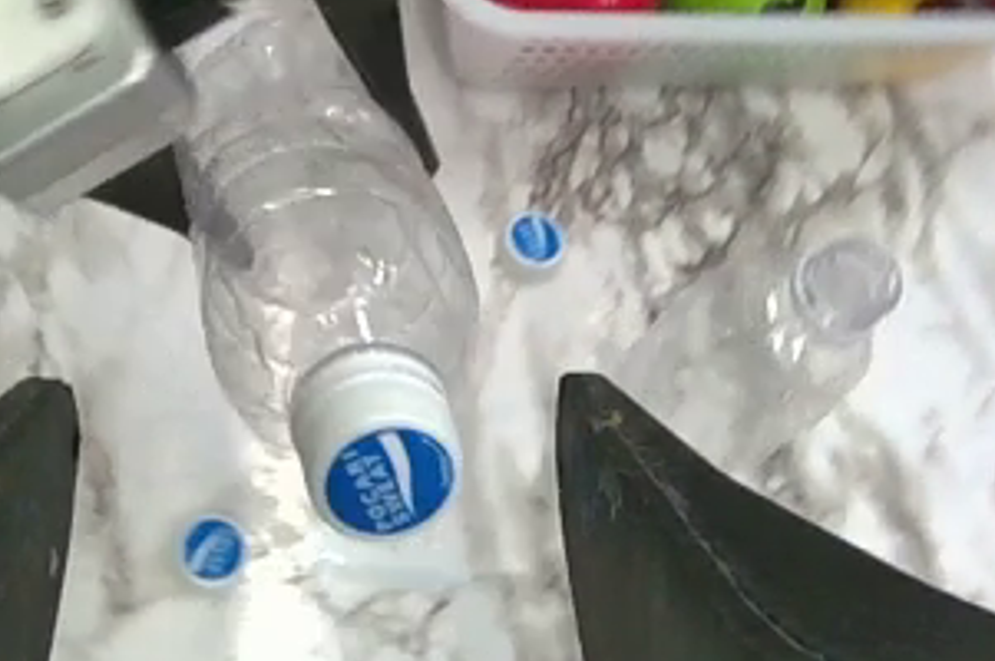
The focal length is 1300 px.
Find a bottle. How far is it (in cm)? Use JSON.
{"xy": [758, 348], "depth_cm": 42.7}
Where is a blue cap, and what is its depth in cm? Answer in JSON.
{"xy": [213, 546], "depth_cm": 51.3}
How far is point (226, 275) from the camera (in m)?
0.25
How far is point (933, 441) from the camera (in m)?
0.61
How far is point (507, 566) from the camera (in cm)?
54.7
